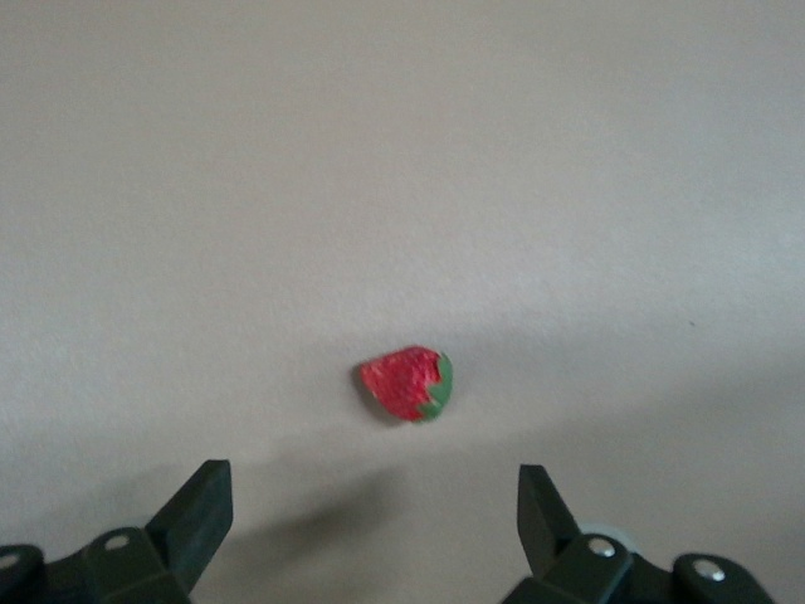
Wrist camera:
Input: In the gripper's frame of reference, is the red strawberry at pixel (409,380) up or down from the jaws' axis, and how much? Measure in centimeters. Digits only. Use signs: + is down.
Output: -3.2
Input: Along the gripper's pointing direction, would the red strawberry at pixel (409,380) lie beyond a 4 centimeters advance? Yes or no?
Output: No.
